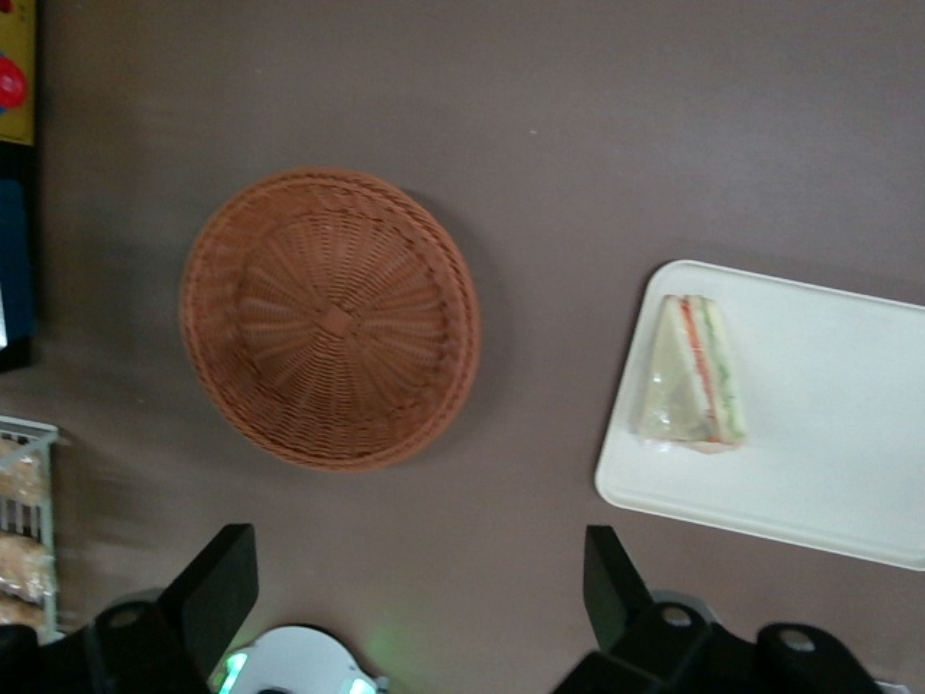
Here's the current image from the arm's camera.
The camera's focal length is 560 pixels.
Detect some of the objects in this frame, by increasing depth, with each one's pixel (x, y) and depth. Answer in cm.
- blue object: [16, 289]; 53.4 cm
- white tray: [831, 380]; 54.5 cm
- wrapped sandwich: [690, 399]; 56.4 cm
- brown wicker basket: [328, 315]; 57.4 cm
- packaged bread: [23, 480]; 63.1 cm
- white wire rack: [36, 438]; 63.4 cm

